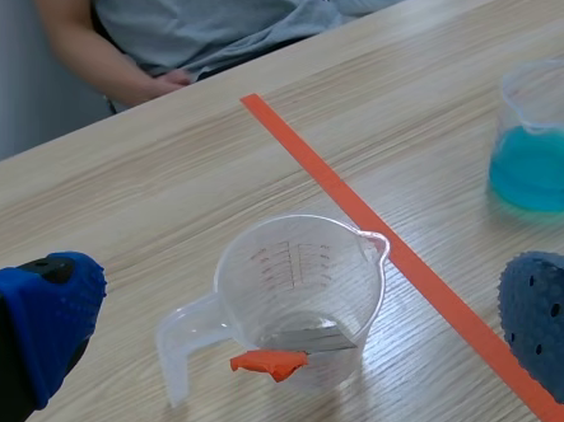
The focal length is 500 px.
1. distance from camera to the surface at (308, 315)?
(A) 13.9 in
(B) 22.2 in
A
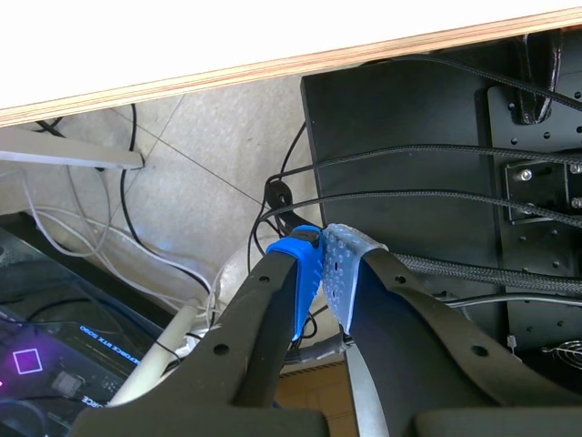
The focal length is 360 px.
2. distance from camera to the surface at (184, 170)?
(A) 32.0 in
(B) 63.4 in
A
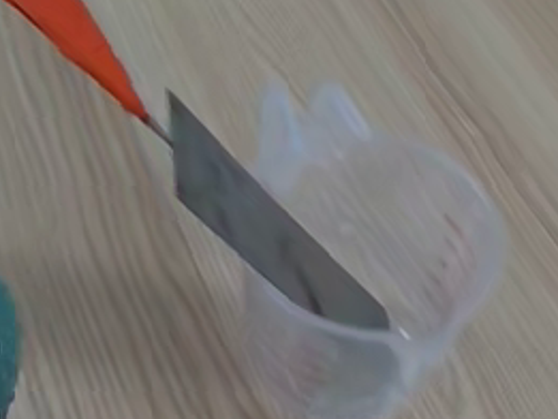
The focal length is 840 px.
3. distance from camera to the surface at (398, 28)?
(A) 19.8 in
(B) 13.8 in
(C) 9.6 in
A
